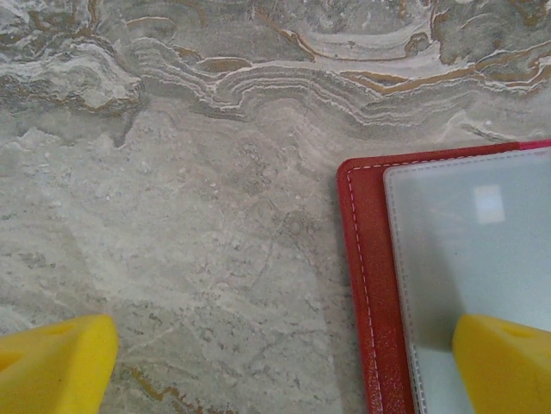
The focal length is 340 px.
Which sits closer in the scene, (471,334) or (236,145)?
(471,334)

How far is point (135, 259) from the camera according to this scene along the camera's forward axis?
10.2 cm

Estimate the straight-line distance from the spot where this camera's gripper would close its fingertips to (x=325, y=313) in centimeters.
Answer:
1.5

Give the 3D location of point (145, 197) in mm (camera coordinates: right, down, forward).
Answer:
(-42, -3, 105)

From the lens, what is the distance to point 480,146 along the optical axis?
0.11 meters

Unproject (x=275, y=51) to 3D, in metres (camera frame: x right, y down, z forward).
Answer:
(-0.001, -0.052, 0.112)

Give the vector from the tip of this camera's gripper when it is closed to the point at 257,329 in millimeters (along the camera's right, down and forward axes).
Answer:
(-8, 1, 7)

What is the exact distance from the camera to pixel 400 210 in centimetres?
10.2

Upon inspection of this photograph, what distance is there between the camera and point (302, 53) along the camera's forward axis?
11.2cm

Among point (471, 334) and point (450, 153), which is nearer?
point (471, 334)

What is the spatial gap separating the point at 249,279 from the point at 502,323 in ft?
0.22

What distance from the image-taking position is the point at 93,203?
0.342 ft

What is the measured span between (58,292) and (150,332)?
0.099ft

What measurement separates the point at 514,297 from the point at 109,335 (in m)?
0.12

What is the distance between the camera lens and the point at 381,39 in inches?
4.46

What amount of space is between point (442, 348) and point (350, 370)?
0.03 m

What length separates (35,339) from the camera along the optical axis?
7.5 cm

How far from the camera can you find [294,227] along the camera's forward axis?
104 millimetres

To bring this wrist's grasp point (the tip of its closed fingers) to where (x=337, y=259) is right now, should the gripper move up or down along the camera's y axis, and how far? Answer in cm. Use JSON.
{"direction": "up", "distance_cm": 1.9}

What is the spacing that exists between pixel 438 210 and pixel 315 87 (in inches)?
2.16

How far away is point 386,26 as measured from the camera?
114 mm

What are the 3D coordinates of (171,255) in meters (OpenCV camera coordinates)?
(-0.033, 0.015, 0.103)

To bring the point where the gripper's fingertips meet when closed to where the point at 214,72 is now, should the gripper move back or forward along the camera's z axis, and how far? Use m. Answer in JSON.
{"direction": "forward", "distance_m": 0.018}

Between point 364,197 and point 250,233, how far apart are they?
0.04 m

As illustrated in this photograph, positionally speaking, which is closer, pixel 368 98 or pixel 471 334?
pixel 471 334
